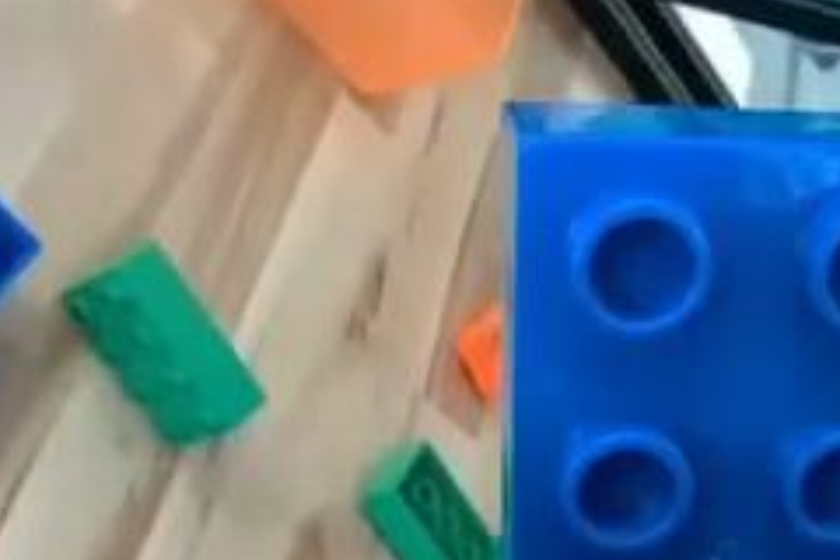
Q1. Hauling the green block seen at (162,344) over to the blue block seen at (736,239), which side of the green block seen at (162,344) is the trailing side, right or left?
A1. Left.

Q2. If this photo were printed and then turned round through a half circle, which side would the blue block seen at (736,239) be on, right or left?
A2. Left.

